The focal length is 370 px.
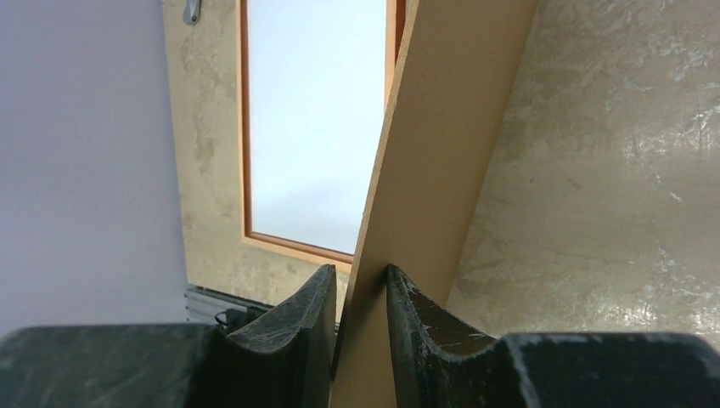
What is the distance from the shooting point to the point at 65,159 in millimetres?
709

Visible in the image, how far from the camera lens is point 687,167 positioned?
28.0 cm

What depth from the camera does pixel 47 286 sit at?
2.249ft

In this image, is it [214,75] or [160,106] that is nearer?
[214,75]

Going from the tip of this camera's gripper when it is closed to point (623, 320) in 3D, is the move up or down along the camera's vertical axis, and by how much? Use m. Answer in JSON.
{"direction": "down", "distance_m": 0.070}

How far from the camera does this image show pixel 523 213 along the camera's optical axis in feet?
1.19

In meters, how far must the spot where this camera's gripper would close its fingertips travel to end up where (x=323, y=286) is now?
0.04

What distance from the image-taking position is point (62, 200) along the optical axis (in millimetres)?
705

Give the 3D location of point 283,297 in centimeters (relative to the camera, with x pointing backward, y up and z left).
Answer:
(-63.1, -15.0, 14.4)

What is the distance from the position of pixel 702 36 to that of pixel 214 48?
0.72 meters

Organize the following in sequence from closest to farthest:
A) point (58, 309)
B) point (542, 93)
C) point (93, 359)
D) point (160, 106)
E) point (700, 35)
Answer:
1. point (93, 359)
2. point (700, 35)
3. point (542, 93)
4. point (58, 309)
5. point (160, 106)

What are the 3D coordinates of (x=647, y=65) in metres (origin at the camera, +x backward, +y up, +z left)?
(-0.290, 0.114, -0.223)

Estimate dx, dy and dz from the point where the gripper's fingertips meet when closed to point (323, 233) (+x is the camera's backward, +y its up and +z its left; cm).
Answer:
(-40.3, -1.0, 6.3)

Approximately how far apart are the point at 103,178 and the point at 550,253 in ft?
2.74

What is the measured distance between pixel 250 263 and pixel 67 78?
513 mm

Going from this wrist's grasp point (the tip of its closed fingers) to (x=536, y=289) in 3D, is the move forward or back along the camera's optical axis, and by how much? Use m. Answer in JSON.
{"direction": "forward", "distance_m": 0.213}

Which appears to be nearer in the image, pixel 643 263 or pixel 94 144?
pixel 643 263

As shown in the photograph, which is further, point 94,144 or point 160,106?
point 160,106

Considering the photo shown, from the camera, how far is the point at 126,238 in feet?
2.58

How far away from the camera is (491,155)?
1.233 feet

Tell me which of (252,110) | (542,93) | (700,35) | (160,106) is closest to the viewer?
(700,35)

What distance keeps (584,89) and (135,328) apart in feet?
1.22

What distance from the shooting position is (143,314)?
809 mm

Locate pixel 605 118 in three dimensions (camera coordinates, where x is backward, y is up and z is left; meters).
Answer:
(-0.311, 0.077, -0.203)

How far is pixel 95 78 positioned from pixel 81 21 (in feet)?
0.36

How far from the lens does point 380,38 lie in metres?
0.45

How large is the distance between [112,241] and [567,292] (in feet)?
2.75
